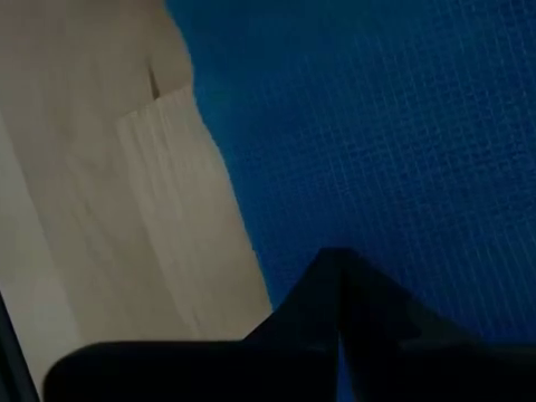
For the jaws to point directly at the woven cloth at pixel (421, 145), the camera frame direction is up.
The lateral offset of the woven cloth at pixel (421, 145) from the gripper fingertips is 0.02 meters right.
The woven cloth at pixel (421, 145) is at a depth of 0.10 meters.
